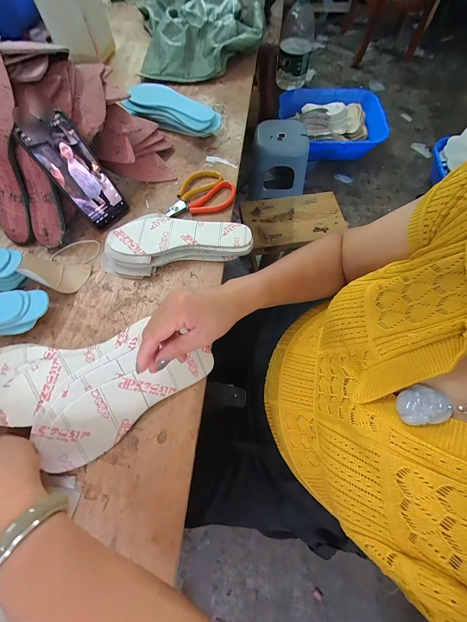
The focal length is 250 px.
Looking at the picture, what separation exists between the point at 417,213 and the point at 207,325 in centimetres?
23.2

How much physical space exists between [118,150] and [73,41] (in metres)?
0.470

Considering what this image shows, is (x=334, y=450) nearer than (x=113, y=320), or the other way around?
(x=334, y=450)

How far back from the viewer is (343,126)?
4.803ft

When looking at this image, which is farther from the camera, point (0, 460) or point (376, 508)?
point (0, 460)

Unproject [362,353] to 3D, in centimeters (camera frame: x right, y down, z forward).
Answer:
(11.8, 3.9, 22.5)

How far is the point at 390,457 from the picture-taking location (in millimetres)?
182

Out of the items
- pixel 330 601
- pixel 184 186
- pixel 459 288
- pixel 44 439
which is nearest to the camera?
pixel 459 288

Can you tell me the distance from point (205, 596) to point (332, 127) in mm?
2175

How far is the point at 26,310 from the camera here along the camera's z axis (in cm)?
36.1

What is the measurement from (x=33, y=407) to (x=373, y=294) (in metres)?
0.406

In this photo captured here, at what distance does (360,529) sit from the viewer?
189 mm

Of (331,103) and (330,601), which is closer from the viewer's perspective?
(330,601)

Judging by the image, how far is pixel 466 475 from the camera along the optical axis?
0.151 m

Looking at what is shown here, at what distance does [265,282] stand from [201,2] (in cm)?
96.0

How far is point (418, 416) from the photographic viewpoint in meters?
0.183

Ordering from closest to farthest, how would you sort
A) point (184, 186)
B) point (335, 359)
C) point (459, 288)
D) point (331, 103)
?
point (459, 288) < point (335, 359) < point (184, 186) < point (331, 103)

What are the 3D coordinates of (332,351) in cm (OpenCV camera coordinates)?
(10.6, 4.4, 26.4)

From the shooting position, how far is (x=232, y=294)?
279 millimetres

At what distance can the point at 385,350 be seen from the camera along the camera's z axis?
0.210 m

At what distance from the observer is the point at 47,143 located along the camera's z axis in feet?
1.182

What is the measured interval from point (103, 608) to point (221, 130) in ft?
2.476

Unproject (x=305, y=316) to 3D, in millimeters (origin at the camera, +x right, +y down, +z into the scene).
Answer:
(115, 8, 394)
